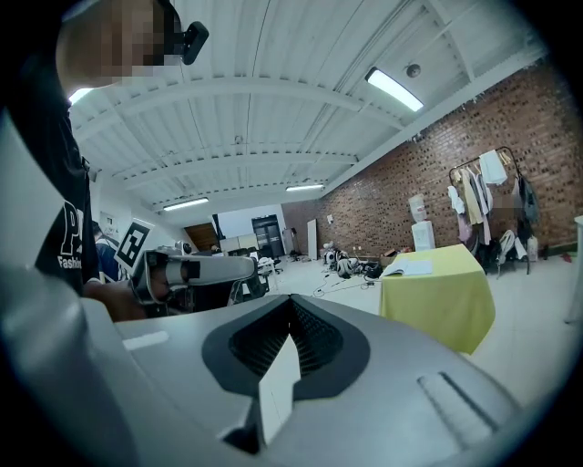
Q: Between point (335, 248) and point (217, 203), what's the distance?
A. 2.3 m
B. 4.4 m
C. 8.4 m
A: B.
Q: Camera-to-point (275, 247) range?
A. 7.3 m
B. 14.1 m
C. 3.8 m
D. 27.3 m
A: A.
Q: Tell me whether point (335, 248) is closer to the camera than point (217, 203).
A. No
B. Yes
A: A.
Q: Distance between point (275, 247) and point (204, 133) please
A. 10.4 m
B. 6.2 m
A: B.
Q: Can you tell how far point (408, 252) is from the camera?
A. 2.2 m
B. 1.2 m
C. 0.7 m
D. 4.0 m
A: A.
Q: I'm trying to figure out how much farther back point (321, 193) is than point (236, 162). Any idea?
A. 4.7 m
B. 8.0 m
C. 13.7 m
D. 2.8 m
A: D.
